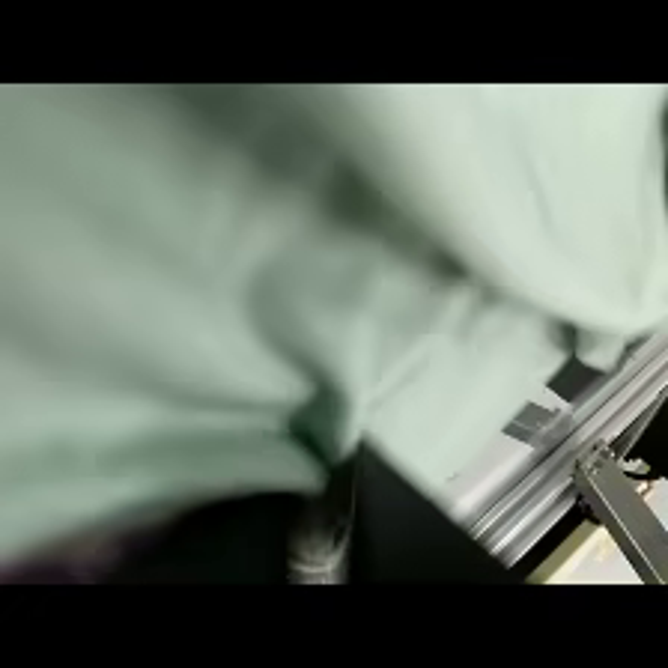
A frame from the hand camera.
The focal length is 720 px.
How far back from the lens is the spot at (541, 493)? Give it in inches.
19.0 in.
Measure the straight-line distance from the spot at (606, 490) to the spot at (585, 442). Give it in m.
0.034 m.
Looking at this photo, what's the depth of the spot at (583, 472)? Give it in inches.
19.3 in.
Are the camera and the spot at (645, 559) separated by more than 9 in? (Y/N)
Y.
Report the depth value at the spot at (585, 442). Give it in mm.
490 mm.
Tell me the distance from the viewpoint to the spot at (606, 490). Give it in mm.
482 mm.
